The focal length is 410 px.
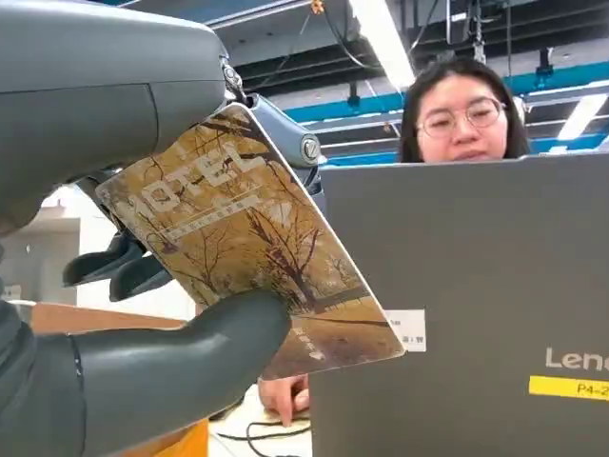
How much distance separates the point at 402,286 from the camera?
0.294m

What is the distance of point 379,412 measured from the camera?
30.4cm

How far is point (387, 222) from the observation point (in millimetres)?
292

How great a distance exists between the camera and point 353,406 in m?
0.308

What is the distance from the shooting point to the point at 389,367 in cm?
30.1

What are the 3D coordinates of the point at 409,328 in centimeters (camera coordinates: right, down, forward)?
(7.3, 7.1, 29.5)

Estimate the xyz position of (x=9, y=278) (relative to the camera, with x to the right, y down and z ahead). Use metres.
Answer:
(-0.592, 0.101, 0.787)

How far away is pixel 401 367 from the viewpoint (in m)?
0.299

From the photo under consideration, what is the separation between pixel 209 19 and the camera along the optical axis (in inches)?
107.66

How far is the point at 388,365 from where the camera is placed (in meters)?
0.301

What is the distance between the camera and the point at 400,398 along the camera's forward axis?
0.300 meters

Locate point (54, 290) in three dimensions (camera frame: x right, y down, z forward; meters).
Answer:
(-0.478, 0.119, 0.756)
